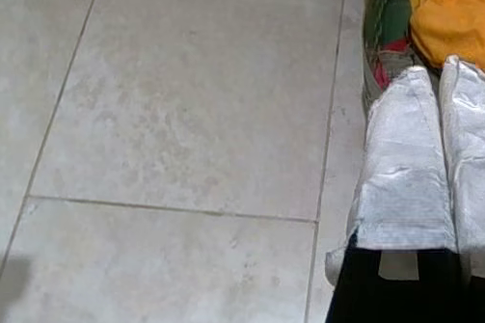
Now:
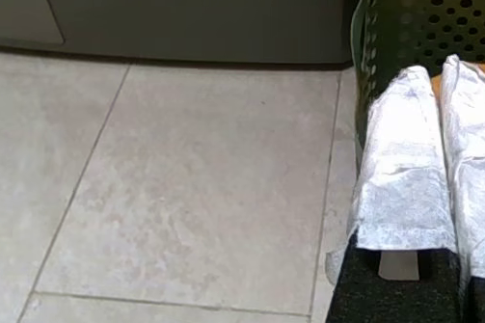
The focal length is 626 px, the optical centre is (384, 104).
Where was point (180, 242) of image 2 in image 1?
[179, 143]
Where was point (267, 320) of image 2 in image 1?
[272, 226]
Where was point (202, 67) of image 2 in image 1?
out of view
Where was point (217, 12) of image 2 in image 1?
out of view
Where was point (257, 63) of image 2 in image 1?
out of view
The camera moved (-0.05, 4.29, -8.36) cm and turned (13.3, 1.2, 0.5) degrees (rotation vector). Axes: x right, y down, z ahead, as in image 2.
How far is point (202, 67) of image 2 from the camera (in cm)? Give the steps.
Match in image 1: out of view, so can't triangulate
Depth ≈ 101.4 cm
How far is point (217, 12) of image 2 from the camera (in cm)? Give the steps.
Match in image 1: out of view, so can't triangulate
Depth ≈ 92.1 cm
